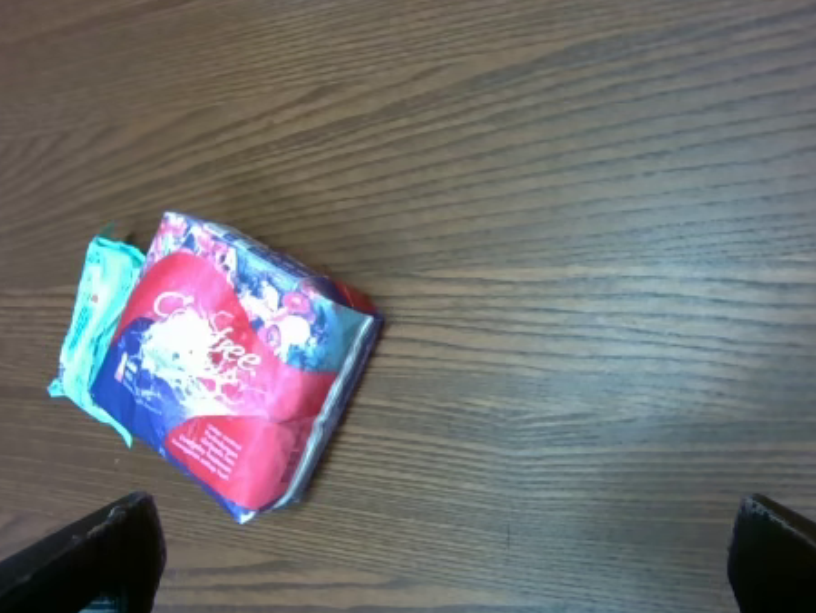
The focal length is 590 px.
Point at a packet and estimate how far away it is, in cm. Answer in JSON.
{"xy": [243, 334], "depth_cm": 29.0}
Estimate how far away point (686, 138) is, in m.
0.285
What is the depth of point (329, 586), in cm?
32.4
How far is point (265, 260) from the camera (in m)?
0.297
